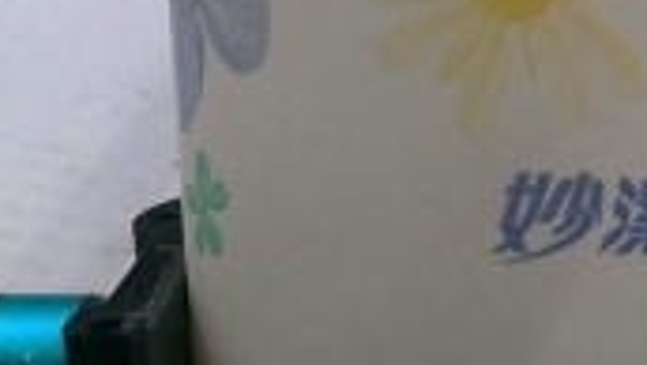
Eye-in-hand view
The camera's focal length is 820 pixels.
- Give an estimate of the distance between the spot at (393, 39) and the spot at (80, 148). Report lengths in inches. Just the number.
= 10.1
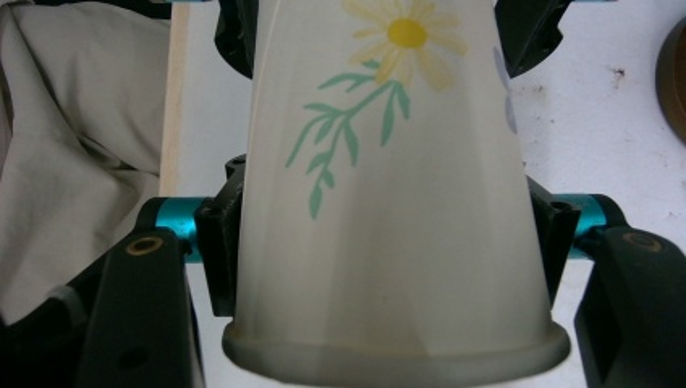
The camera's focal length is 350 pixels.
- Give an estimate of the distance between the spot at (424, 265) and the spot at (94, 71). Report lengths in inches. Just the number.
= 15.2
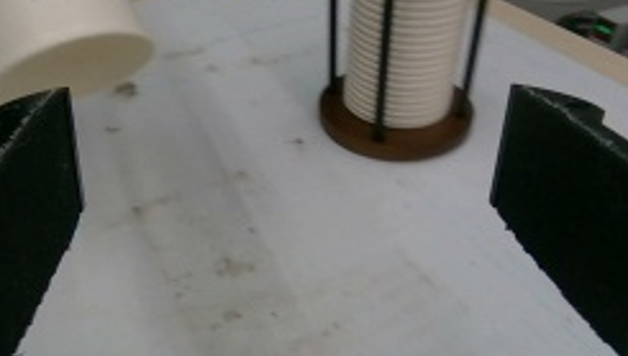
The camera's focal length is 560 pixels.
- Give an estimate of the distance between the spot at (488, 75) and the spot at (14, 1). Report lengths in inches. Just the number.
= 14.3
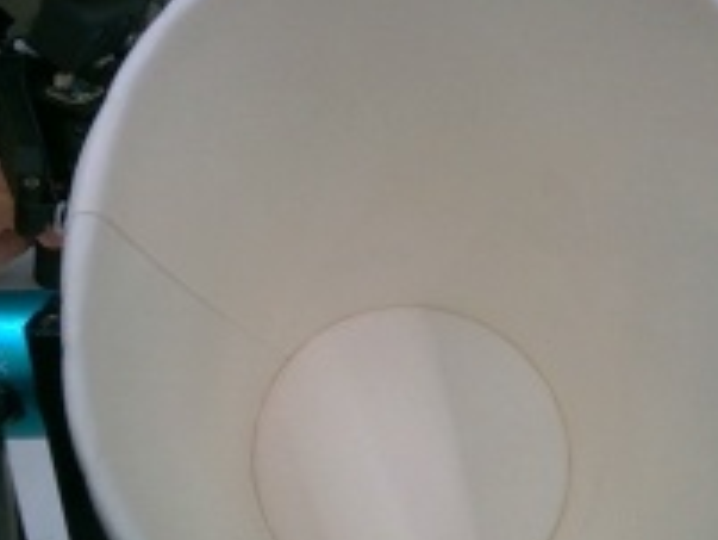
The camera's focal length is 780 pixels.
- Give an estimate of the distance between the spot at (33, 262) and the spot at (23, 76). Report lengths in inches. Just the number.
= 5.7
